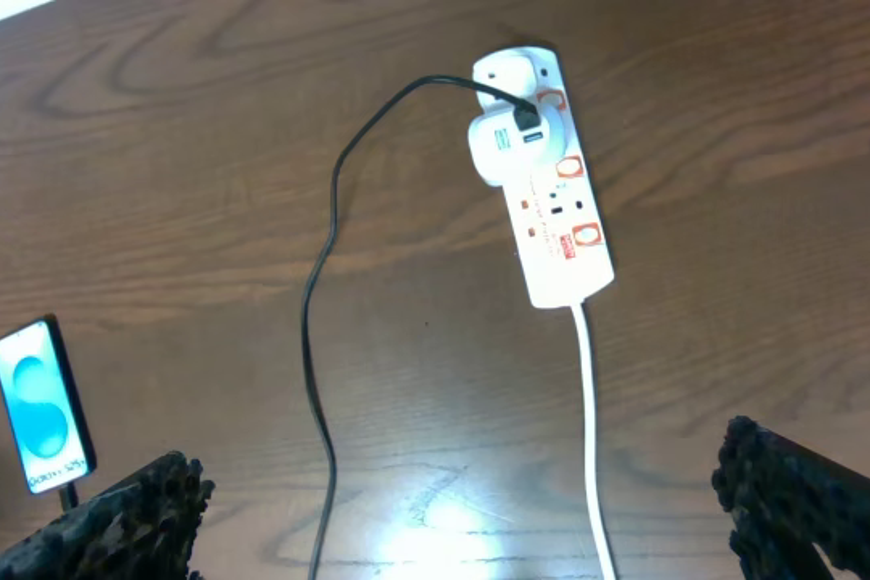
(1) Estimate the gripper-frame move that brings the fingertips to the white plug at pixel (x=500, y=136). Measure in m.
Solution: Travel 0.043m right, 0.014m up and 0.316m forward.
(2) How far do the fingertips need to slide left or right to match up with the socket at pixel (x=548, y=194)? Measure in m.
Solution: 0.082m right.
(3) Still short of the socket at pixel (x=548, y=194) after the jaws advance 0.1m straight ahead? Yes or no?
Solution: Yes
